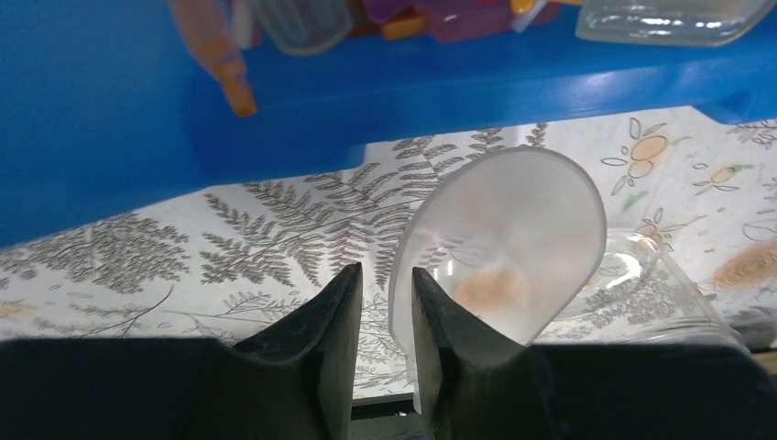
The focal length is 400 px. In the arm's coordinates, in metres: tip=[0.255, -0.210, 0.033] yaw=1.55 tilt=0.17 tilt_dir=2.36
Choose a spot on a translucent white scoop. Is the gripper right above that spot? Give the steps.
Translucent white scoop: at (506, 234)
Where the gripper would land: (379, 231)
Gap right in the picture ≈ 0.055 m
Gap up in the picture ≈ -0.006 m
Picture right, in the arm's axes = (cos(yaw), sin(yaw)) = (cos(1.55), sin(1.55)) = (0.021, 1.000)
Picture up, in the arm's axes = (-sin(yaw), cos(yaw)) = (-1.000, 0.021)
Move = gap right × picture right + gap up × picture up = 0.055 × (0.021, 1.000) + (-0.006) × (-1.000, 0.021) = (0.007, 0.055) m
New position = tip + move = (0.255, -0.210) + (0.007, 0.055) = (0.262, -0.155) m
Distance to move = √(0.007² + 0.055²) = 0.055 m
Lined up (within 0.02 m)? 0.055 ≥ 0.02, so no
